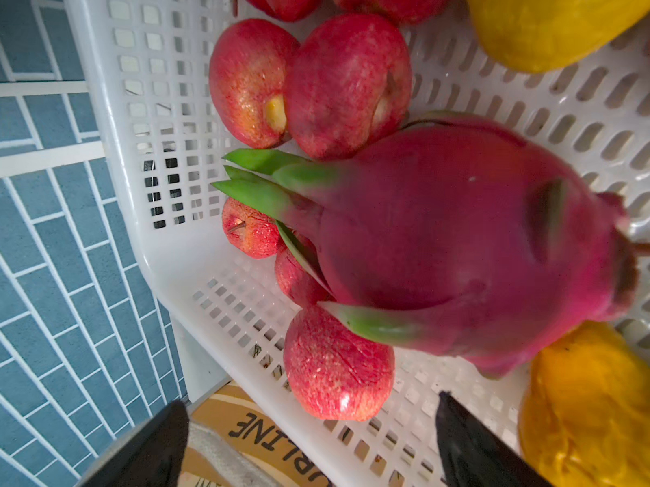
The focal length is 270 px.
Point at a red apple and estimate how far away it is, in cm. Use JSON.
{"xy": [256, 48], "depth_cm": 13.2}
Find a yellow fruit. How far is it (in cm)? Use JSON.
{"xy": [605, 416], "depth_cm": 10.5}
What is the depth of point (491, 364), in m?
0.099
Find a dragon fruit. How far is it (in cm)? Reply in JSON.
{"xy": [472, 247], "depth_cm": 7.8}
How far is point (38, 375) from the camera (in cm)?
45.2
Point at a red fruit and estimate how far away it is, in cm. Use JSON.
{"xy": [339, 367], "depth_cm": 12.4}
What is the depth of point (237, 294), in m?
0.211
